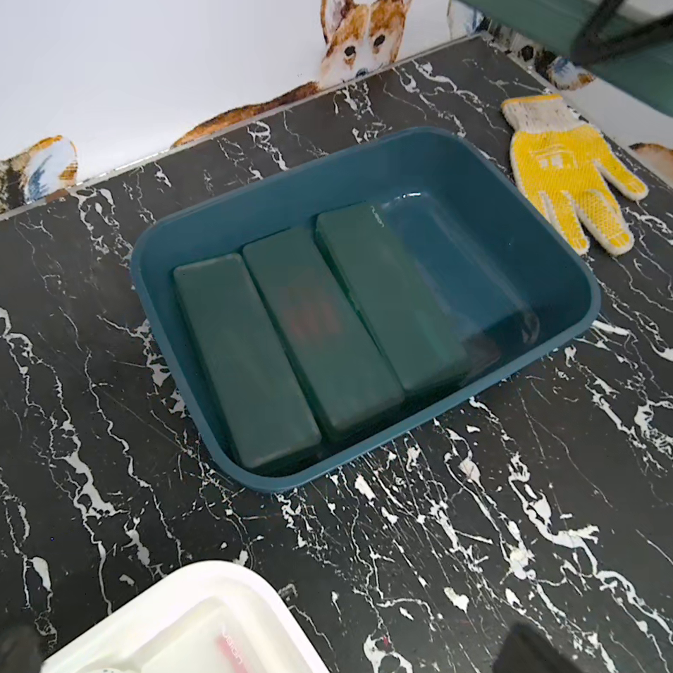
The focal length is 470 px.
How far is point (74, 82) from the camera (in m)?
0.482
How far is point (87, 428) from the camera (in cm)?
40.3
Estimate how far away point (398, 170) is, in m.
0.492
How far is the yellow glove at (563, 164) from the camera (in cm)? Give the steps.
Physical size ≈ 22.7 cm
Endpoints: (504, 101), (633, 240)
Apparent size = √((633 - 504)² + (240 - 101)²) = 190 px
Distance from the camera = focal length · physical size / apparent size = 470 · 22.7 / 190 = 56.2 cm
